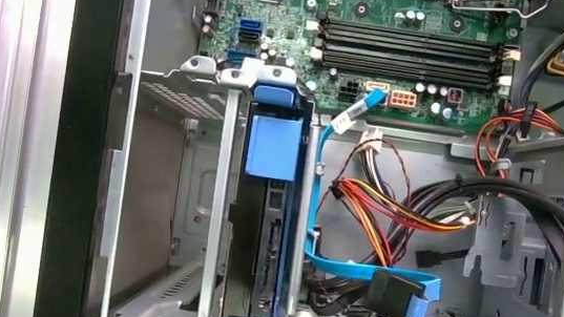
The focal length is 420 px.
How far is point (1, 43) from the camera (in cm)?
33.5
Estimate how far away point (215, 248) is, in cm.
18.3
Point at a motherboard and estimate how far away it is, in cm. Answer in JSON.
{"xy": [345, 5], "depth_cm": 31.8}
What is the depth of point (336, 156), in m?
0.329
